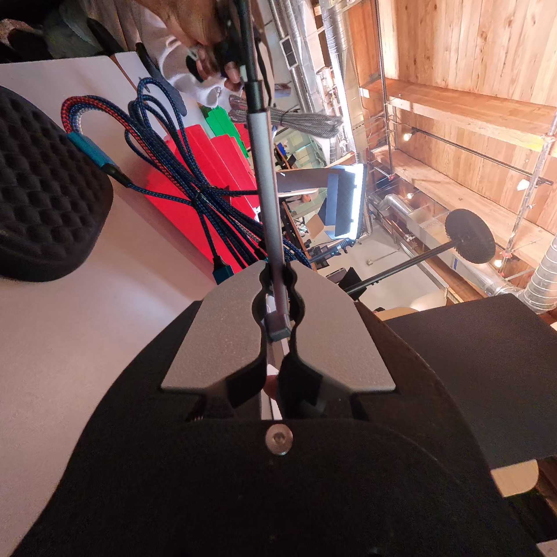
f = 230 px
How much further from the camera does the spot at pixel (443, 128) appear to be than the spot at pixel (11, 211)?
3338 millimetres

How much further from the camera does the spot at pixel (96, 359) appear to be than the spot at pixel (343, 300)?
100 millimetres

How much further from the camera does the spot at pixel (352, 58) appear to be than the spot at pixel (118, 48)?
3088 millimetres

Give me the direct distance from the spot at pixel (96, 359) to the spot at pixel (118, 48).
879 millimetres

